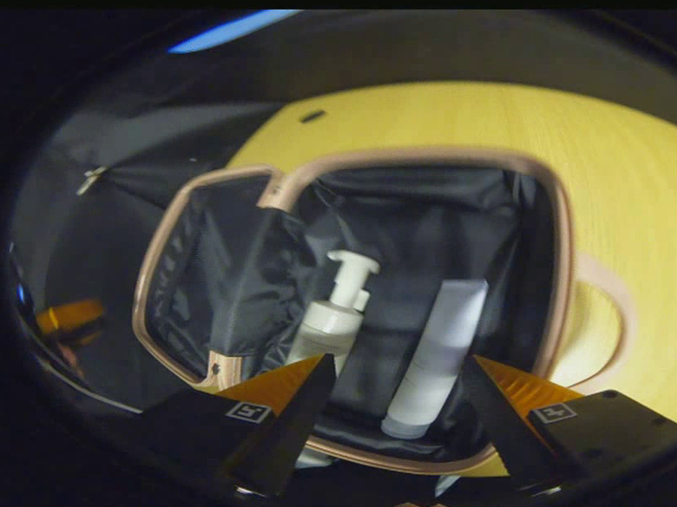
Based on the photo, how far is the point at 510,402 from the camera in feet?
0.21

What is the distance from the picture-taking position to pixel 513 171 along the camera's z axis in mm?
151

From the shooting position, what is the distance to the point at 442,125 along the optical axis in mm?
247

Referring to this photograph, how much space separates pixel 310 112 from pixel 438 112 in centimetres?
23.8

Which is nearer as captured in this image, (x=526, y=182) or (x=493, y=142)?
(x=526, y=182)

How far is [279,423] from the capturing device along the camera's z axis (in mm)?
68

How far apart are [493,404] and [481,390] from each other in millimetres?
17

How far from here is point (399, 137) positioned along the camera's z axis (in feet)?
0.89

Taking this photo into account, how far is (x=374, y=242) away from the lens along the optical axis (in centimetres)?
22.3

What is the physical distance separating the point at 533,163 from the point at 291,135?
1.227ft

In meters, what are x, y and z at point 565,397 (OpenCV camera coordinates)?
(0.092, 0.067, 0.050)

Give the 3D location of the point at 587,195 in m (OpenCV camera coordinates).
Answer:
(0.242, -0.082, 0.143)

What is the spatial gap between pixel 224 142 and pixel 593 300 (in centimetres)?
74.3

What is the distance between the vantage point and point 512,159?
144 millimetres

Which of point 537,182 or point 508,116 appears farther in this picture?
point 508,116

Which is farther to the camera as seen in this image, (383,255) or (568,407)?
(383,255)

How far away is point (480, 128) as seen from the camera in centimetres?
22.4

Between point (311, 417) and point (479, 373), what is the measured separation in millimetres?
92

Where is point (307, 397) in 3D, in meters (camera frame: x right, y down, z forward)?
(-0.019, 0.075, 0.098)

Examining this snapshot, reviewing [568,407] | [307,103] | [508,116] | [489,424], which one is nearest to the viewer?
[568,407]

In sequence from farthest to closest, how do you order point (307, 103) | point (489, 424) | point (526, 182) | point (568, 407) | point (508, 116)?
1. point (307, 103)
2. point (508, 116)
3. point (526, 182)
4. point (489, 424)
5. point (568, 407)

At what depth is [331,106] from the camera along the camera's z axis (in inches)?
14.02

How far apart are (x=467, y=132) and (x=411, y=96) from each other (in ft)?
0.43
